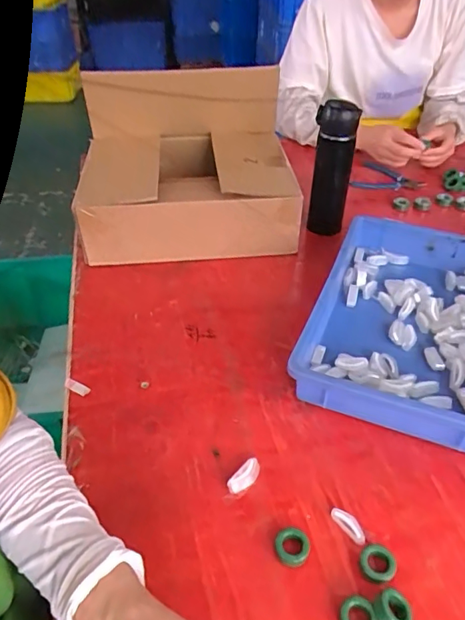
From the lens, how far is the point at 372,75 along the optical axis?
108.8 centimetres

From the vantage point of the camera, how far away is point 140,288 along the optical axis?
2.466 feet

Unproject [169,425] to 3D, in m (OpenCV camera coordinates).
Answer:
(-0.071, 0.129, 0.550)

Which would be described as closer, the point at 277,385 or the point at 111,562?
the point at 111,562

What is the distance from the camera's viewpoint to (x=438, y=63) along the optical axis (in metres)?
1.106

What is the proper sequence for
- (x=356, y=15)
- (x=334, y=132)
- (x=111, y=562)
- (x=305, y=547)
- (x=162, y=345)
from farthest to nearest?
(x=356, y=15) > (x=334, y=132) > (x=162, y=345) > (x=305, y=547) > (x=111, y=562)

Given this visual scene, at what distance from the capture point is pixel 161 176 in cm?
79.7

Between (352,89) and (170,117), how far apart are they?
0.439m

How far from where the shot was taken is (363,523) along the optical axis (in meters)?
0.467

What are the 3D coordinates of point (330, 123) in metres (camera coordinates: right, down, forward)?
(0.148, -0.280, 0.734)

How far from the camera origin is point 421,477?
508 mm

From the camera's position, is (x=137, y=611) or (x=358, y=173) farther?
(x=358, y=173)

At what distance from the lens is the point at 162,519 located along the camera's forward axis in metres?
0.471

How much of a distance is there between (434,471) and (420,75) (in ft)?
3.162

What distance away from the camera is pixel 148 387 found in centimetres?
59.4

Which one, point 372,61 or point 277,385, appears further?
point 372,61

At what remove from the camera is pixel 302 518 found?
0.471 m

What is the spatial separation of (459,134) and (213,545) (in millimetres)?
1031

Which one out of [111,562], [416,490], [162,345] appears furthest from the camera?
[162,345]

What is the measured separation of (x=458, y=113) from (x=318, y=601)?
1084mm

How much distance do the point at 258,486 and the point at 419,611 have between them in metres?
0.174

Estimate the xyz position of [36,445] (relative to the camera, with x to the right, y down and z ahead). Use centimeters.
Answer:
(-17.2, 11.9, 43.0)

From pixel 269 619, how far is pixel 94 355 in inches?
14.72
